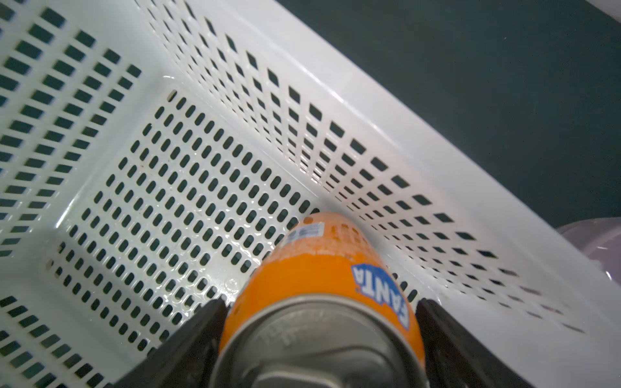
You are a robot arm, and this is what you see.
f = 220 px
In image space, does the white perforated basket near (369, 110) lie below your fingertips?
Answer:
No.
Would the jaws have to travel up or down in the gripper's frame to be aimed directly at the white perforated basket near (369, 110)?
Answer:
The gripper should go up.
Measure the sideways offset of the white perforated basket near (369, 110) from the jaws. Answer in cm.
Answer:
About 1.6 cm to the right.
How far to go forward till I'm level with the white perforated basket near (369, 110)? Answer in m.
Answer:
Estimated 0.009 m.
